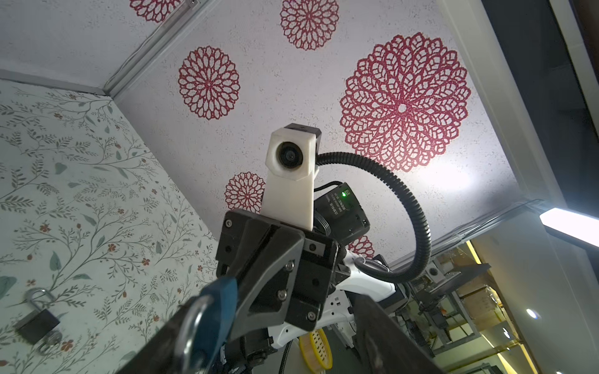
Does aligning the hand with the black padlock involve moving right? Return a boolean. False
For this image, determine the depth of the black padlock. (Unit: inches) 11.5 in.
